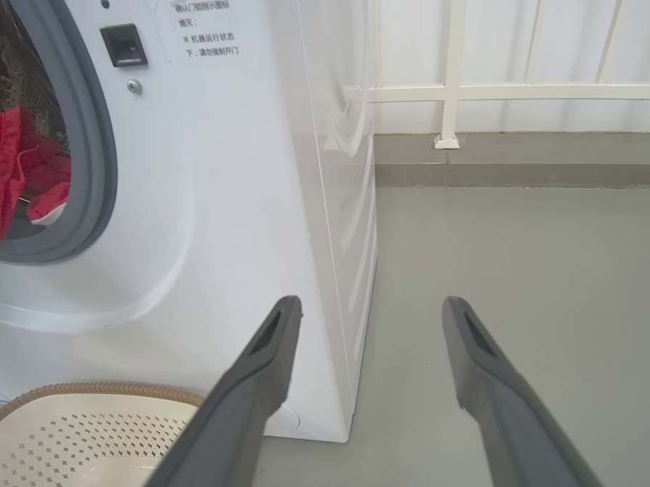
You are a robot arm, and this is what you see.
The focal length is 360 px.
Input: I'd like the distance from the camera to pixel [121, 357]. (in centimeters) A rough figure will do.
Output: 41
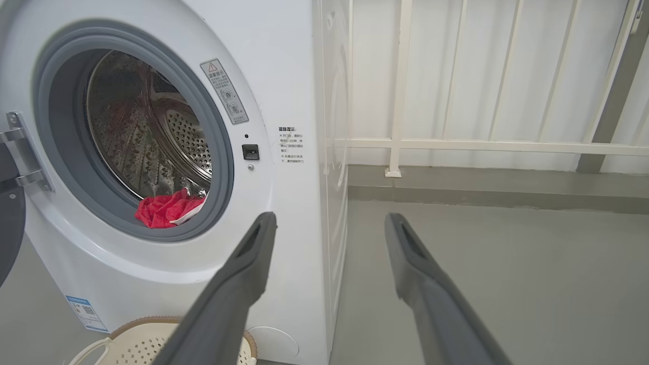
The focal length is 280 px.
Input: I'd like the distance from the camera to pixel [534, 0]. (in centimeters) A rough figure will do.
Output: 106
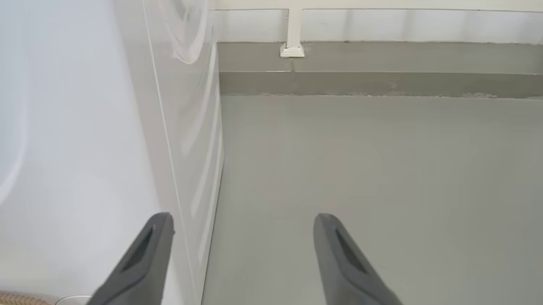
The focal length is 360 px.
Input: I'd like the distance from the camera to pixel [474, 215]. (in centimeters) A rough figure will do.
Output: 71
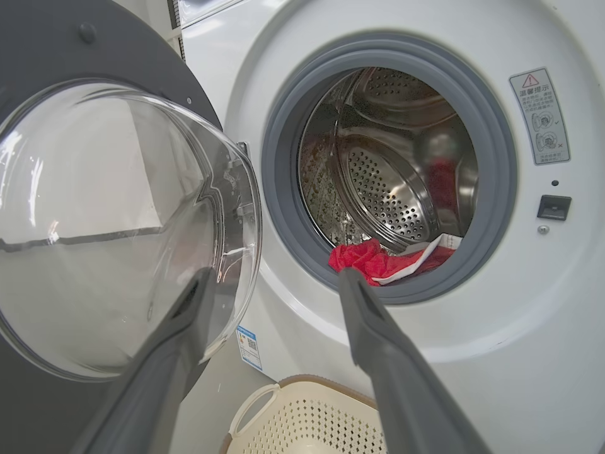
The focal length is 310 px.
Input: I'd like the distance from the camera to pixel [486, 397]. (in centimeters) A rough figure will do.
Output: 38
